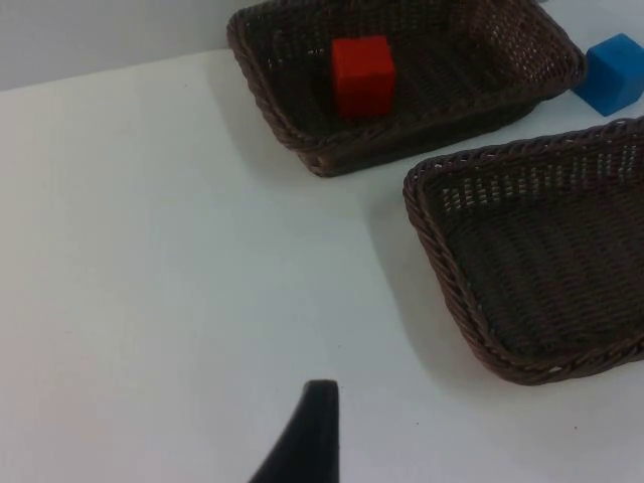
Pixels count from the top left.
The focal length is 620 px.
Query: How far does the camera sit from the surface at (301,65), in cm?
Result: Maybe 61.0 cm.
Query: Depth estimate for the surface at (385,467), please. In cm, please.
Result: Estimated at 41.4 cm.
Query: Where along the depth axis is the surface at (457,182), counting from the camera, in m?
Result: Maybe 0.495 m.
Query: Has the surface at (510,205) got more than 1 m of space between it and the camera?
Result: no
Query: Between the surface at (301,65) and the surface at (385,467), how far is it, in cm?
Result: Approximately 38.7 cm.
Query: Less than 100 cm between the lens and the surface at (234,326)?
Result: yes
